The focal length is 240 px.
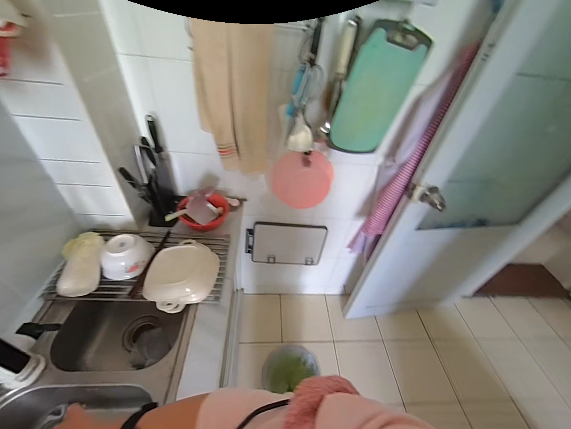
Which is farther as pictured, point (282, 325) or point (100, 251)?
point (282, 325)

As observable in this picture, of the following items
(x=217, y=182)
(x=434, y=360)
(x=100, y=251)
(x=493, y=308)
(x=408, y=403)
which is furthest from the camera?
(x=493, y=308)

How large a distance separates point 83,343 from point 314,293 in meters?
1.195

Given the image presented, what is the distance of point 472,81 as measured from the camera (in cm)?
62.3

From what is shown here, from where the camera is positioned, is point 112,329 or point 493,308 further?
point 493,308

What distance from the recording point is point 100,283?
69.0 centimetres

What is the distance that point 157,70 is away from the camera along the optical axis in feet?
2.424

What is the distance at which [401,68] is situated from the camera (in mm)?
651

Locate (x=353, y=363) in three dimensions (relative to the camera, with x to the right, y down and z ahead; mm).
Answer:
(389, 849, 1376)

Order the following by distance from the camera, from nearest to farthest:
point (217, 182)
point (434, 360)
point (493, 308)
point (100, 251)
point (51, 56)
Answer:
point (51, 56), point (100, 251), point (217, 182), point (434, 360), point (493, 308)

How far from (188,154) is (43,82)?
42.4 cm

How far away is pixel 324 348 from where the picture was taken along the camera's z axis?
1393 mm

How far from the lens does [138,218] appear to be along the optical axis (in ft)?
2.807

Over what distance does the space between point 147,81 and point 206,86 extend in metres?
0.262

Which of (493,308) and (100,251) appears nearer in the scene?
(100,251)

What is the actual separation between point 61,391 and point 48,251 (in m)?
0.370

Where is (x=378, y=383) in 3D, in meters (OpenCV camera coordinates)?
(0.515, 0.932, 1.330)

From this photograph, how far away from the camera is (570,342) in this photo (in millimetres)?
1585

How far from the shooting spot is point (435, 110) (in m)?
0.758

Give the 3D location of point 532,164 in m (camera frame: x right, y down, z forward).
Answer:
(1.027, -0.208, 1.001)

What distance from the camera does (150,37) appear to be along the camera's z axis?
685 millimetres

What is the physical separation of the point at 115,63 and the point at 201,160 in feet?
1.230

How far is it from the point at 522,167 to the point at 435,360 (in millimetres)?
1104
